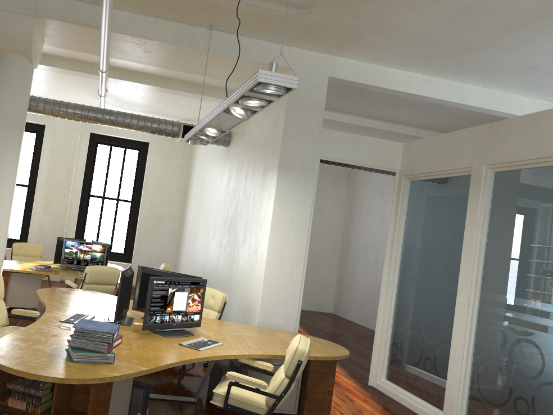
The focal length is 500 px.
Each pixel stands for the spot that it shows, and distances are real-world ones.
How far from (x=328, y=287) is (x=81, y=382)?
12.0 m

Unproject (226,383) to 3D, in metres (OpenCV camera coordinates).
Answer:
(-0.43, 1.53, 4.32)

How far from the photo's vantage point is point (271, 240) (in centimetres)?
679

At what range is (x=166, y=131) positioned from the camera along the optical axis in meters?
9.09

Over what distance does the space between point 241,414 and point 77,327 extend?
1.51 meters

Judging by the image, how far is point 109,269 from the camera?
296 inches

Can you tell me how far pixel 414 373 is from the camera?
666 cm

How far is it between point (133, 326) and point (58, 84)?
7.09m

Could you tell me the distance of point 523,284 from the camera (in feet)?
17.7

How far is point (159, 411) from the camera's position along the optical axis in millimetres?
4708

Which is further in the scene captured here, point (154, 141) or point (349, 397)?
point (154, 141)

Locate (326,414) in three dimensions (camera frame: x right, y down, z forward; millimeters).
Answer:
(484, 2090, 5221)

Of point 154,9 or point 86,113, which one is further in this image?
point 86,113

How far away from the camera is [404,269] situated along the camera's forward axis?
7165 millimetres

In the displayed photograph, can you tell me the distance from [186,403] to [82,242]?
462 centimetres

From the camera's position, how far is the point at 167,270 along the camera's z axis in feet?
32.0

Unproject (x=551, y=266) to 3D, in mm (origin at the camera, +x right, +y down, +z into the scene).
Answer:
(2479, 546, 5160)

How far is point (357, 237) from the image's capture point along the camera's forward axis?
14125 mm

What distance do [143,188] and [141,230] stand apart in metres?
1.13

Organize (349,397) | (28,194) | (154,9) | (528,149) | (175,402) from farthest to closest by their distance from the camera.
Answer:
(28,194) → (349,397) → (154,9) → (528,149) → (175,402)

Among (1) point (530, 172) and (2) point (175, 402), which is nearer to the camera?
(2) point (175, 402)

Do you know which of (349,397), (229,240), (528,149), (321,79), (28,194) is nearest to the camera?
(528,149)

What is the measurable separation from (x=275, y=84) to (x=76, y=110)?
6.12 metres
